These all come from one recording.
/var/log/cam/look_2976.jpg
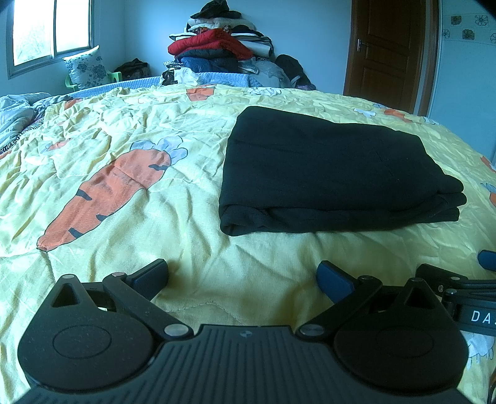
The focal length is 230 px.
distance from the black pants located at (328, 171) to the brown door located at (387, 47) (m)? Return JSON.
{"estimate_m": 2.672}
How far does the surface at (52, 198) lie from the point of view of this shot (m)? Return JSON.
{"estimate_m": 0.200}
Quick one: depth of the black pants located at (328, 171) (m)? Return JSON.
{"estimate_m": 0.210}
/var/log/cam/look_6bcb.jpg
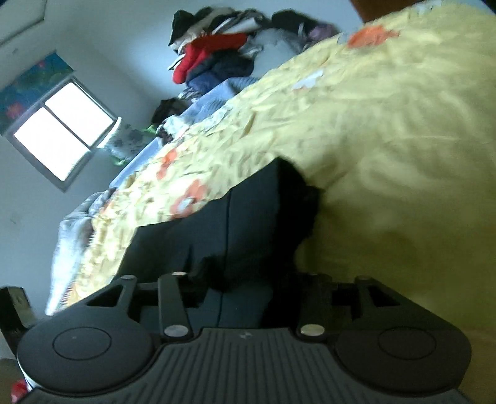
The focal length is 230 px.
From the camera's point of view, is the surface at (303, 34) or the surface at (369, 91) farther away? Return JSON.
{"estimate": "surface at (303, 34)"}
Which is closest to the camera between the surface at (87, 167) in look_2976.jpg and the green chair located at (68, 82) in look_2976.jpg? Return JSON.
{"estimate": "surface at (87, 167) in look_2976.jpg"}
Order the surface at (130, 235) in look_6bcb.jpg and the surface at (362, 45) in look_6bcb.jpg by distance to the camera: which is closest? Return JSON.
{"estimate": "surface at (362, 45) in look_6bcb.jpg"}
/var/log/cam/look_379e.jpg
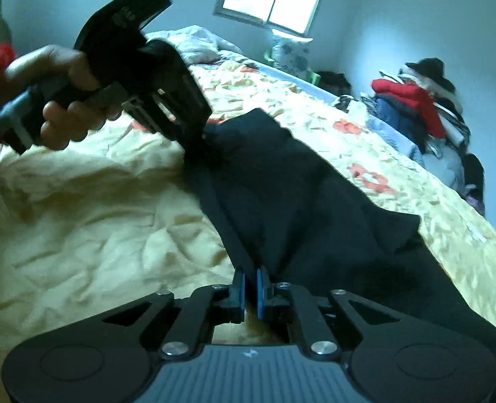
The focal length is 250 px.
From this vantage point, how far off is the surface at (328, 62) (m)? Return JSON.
{"estimate_m": 2.658}
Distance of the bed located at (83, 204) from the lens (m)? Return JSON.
{"estimate_m": 0.164}
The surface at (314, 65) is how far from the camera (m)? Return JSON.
{"estimate_m": 2.585}
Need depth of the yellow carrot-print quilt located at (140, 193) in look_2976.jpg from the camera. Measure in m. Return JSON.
{"estimate_m": 0.211}
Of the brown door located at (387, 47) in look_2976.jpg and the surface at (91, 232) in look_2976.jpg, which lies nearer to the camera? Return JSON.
{"estimate": "surface at (91, 232) in look_2976.jpg"}
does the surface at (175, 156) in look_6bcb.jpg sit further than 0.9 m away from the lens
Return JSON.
{"estimate": false}
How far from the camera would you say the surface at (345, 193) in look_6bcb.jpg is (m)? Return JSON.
{"estimate_m": 0.159}
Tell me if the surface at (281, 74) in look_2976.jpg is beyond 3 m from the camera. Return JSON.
{"estimate": false}
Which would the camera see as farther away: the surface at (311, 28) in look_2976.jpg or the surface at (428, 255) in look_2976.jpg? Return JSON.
{"estimate": "surface at (311, 28) in look_2976.jpg"}
